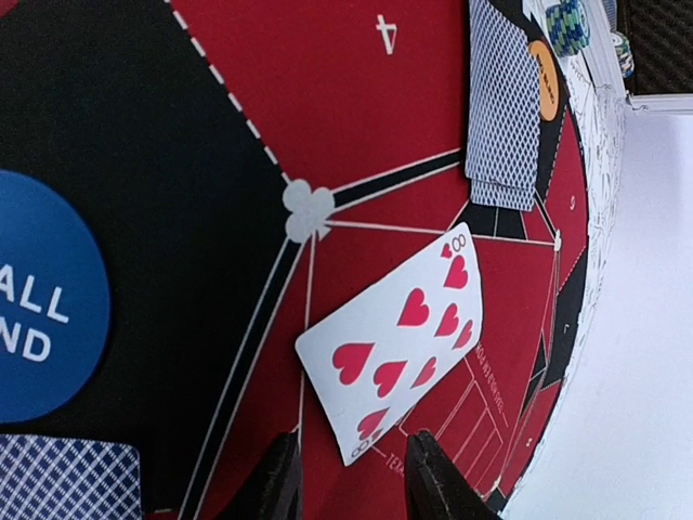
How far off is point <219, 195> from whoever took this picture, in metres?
0.076 metres
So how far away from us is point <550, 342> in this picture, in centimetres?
26.0 centimetres
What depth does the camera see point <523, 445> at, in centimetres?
28.1 centimetres
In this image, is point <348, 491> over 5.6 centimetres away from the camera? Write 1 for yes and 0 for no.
1
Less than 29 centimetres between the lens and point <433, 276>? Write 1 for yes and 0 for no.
1
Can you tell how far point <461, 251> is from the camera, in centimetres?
13.8 centimetres
